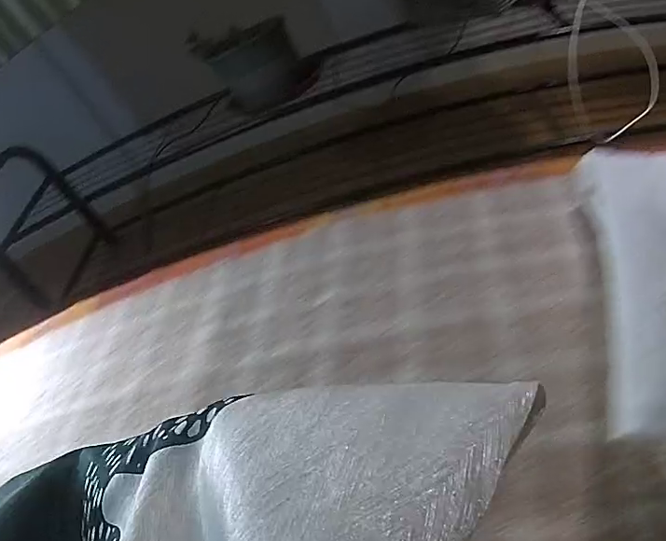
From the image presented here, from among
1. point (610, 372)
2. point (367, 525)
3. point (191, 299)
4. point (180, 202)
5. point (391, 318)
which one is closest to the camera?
point (367, 525)

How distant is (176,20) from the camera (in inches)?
48.48

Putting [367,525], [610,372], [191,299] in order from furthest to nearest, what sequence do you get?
[191,299] → [610,372] → [367,525]

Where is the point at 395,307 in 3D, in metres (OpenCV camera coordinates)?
(0.034, 0.019, 0.315)

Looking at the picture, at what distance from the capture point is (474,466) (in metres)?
0.111

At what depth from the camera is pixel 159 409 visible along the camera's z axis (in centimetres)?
32.8

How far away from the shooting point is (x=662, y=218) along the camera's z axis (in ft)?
0.825

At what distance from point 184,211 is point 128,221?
0.197m

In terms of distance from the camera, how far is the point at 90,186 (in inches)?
48.78

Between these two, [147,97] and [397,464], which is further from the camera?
[147,97]

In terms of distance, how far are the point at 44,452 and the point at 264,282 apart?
19.4 cm

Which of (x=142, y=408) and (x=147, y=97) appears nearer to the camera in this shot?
(x=142, y=408)

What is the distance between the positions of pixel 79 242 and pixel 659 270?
57.03 inches

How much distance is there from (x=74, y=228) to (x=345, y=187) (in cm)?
88.2

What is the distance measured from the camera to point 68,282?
50.75 inches

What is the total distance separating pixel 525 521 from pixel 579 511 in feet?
0.074

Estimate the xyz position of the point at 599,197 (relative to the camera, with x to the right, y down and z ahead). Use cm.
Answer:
(13.6, -4.5, 27.5)

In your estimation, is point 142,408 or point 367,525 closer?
point 367,525

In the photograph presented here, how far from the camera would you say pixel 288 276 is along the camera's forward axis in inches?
14.75

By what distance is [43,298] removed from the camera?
3.642 feet

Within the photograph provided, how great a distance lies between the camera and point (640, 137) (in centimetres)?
87.8

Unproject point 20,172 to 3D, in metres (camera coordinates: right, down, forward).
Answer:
(-0.712, -0.274, 1.226)

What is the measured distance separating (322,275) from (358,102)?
3.260 feet
